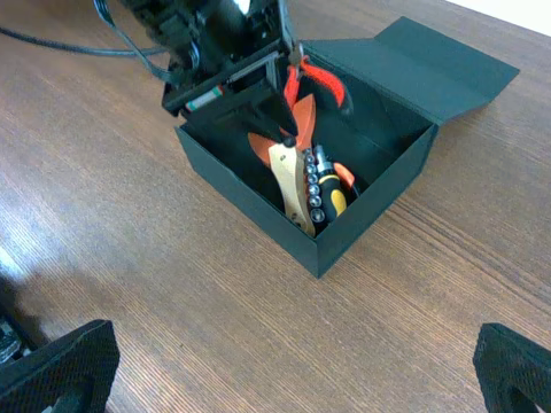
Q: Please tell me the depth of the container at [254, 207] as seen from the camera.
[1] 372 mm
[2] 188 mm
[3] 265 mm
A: [1]
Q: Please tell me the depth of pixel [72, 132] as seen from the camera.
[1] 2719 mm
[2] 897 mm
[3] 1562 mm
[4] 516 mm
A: [4]
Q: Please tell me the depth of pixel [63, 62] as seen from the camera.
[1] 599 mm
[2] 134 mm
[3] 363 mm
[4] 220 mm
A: [1]
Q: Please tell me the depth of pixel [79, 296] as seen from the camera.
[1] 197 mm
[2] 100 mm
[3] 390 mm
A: [3]
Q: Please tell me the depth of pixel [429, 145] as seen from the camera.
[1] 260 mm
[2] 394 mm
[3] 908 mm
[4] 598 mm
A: [2]
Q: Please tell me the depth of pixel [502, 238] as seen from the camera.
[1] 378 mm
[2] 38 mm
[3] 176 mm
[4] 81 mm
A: [1]
